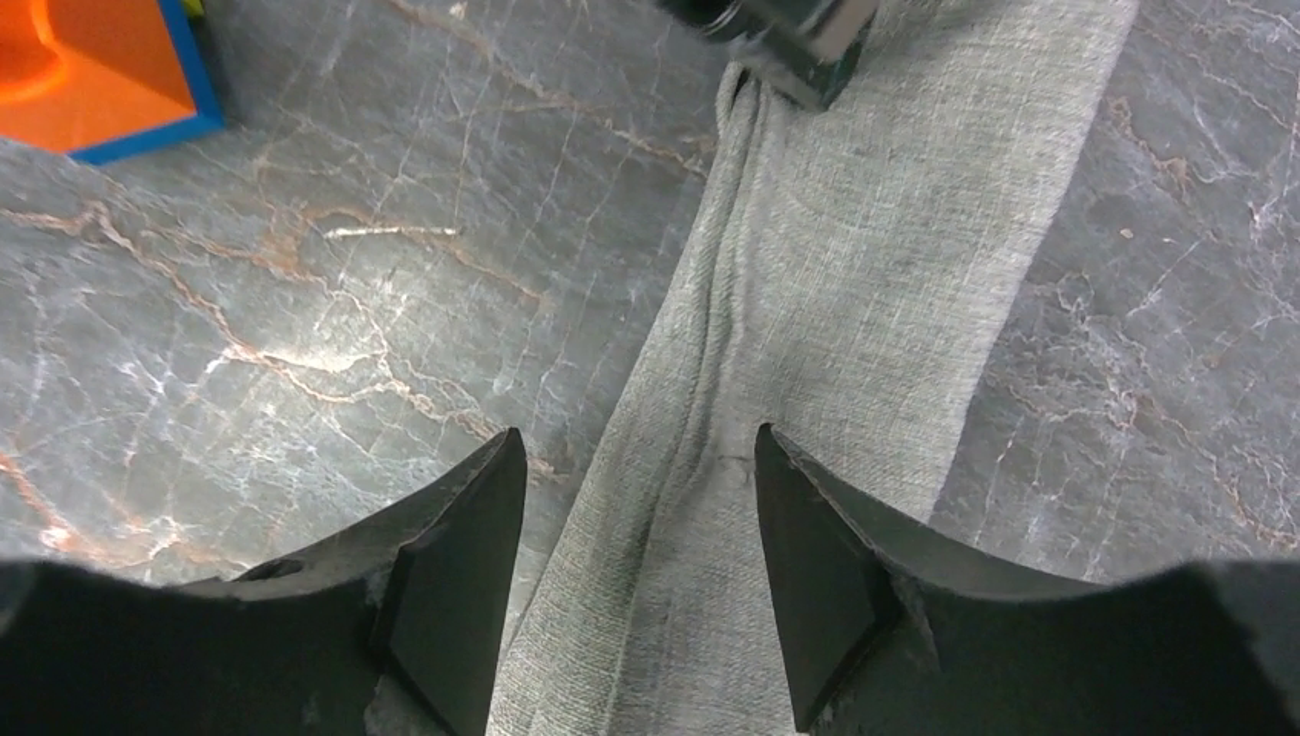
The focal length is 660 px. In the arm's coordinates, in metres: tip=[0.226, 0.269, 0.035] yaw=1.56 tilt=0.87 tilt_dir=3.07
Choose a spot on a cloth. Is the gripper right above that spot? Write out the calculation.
Cloth: pixel (877, 207)
Spot straight below the gripper: (634, 434)
Offset right in the picture ~ 0.059 m
Offset up in the picture ~ 0.056 m
Picture right, in the arm's axes = (cos(yaw), sin(yaw)) = (cos(1.56), sin(1.56)) = (0.011, 1.000)
Picture up, in the arm's axes = (-sin(yaw), cos(yaw)) = (-1.000, 0.011)
Move = offset right * picture right + offset up * picture up = 0.059 * (0.011, 1.000) + 0.056 * (-1.000, 0.011) = (-0.055, 0.060) m
Goal = tip + move = (0.226, 0.269) + (-0.055, 0.060) = (0.171, 0.329) m
Distance to move = sqrt((-0.055)**2 + 0.060**2) = 0.081 m
Lined up (within 0.02 m)? 0.081 >= 0.02, so no
